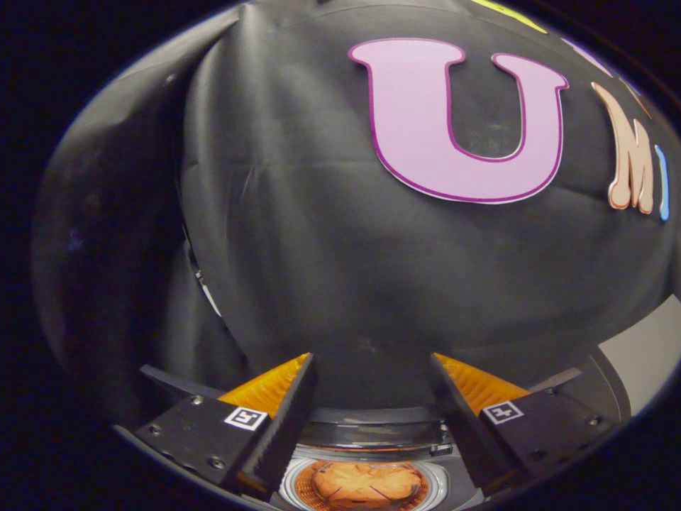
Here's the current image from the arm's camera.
- the spot at pixel [279, 319] range from camera: 36.0 centimetres
- the spot at pixel [458, 319] distance to camera: 33.0 centimetres
- depth margin the spot at pixel [305, 151] over the spot at pixel [299, 380]: 16.3 centimetres
- the black cloth wall at [355, 270] camera range: 33.4 centimetres
- distance from camera to the spot at pixel [532, 163]: 20.2 centimetres
- the spot at pixel [352, 260] range from camera: 32.9 centimetres
- dist the spot at pixel [532, 163] to the black cloth wall at [355, 270]: 30.9 centimetres
- the spot at pixel [279, 319]–the spot at pixel [305, 151] distance: 29.0 centimetres
